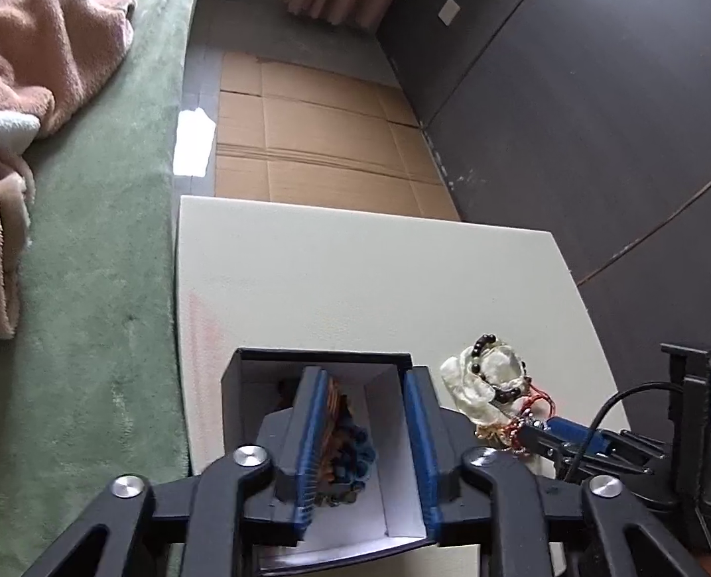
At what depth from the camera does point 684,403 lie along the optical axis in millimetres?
159

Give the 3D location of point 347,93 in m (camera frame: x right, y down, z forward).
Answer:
(-0.027, -0.643, 1.242)

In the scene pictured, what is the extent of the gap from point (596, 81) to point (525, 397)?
0.774 meters

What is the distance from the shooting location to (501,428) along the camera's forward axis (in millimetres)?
303

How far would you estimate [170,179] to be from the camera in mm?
306

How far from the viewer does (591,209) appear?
29.83 inches

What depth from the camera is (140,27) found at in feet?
1.188

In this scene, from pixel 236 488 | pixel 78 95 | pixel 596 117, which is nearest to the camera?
pixel 236 488

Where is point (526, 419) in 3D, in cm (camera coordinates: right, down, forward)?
(14.7, 11.5, 31.8)

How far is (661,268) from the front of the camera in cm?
61.5

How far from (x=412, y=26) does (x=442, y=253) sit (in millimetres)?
1366

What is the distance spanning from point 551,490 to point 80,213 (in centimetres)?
30.9

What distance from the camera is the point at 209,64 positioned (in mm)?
1047

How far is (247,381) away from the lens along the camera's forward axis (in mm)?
215

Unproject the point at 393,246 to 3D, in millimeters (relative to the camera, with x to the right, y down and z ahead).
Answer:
(34, -37, 357)

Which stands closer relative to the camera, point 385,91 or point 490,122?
point 490,122

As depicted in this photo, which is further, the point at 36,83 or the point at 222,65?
the point at 222,65

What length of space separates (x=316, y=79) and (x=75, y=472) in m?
1.310

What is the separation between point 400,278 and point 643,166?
650mm

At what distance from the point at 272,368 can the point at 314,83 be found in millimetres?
1218

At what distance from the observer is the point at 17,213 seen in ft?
0.587

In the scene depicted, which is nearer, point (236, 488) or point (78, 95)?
point (236, 488)

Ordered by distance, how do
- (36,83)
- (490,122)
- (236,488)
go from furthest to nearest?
(490,122)
(36,83)
(236,488)
